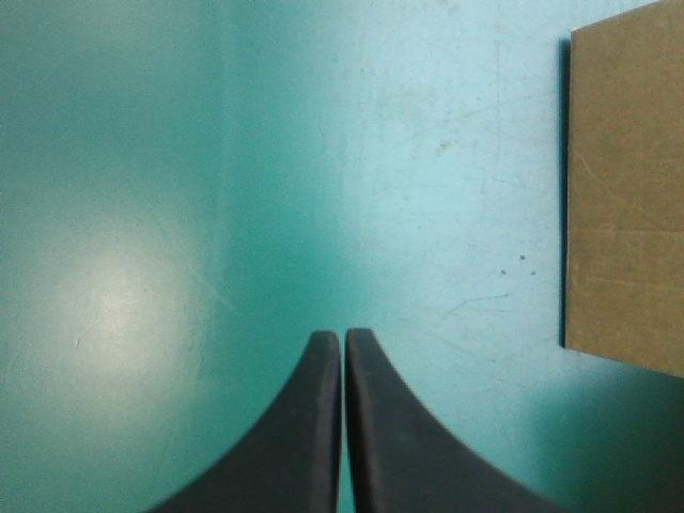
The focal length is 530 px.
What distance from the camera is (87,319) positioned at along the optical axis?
0.30m

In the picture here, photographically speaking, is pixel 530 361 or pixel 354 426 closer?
pixel 354 426

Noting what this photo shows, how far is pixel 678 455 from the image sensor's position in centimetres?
30.8

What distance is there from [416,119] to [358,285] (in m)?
0.10

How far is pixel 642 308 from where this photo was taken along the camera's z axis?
10.15 inches

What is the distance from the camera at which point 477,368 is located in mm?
305

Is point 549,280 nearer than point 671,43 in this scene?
No

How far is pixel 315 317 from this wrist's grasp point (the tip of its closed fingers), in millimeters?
184

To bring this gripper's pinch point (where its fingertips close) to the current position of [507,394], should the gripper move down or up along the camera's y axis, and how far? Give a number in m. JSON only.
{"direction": "down", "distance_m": 0.063}

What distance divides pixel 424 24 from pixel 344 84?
0.06m

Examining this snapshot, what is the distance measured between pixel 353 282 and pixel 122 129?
15.6cm

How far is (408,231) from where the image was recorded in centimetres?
30.3

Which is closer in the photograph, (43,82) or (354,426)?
(354,426)

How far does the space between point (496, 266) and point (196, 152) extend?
18.3cm

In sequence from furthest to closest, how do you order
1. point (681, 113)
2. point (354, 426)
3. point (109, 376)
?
1. point (109, 376)
2. point (681, 113)
3. point (354, 426)

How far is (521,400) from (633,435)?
68 millimetres

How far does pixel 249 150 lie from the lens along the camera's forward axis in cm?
30.0

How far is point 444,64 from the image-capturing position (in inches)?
11.89

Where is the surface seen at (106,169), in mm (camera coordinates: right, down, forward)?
(-130, -34, 298)

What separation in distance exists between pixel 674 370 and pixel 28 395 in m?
0.33

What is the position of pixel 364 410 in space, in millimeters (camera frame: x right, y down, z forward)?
(4, 29, 84)

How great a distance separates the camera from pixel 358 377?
0.09 meters

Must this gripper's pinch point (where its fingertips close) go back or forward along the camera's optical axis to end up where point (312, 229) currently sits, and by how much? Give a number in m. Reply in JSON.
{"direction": "forward", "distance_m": 0.181}

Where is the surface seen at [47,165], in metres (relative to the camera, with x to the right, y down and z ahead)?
(-0.162, -0.036, 0.297)

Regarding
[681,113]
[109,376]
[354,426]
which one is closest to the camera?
[354,426]

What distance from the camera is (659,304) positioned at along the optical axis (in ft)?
0.82

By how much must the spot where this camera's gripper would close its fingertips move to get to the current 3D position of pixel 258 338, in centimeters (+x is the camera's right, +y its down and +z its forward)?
(-4.7, 3.0, 18.2)
